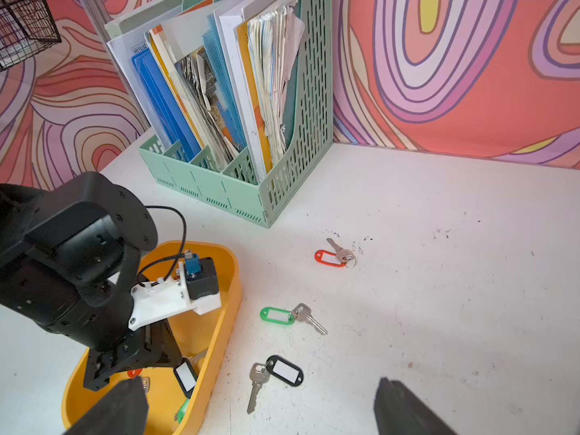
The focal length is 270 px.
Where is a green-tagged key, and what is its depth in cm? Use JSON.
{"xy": [276, 315], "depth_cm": 38.2}
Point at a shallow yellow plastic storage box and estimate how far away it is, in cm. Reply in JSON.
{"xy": [201, 332], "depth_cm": 38.9}
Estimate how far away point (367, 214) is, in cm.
46.0
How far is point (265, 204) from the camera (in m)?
0.450
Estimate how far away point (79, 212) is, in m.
0.188
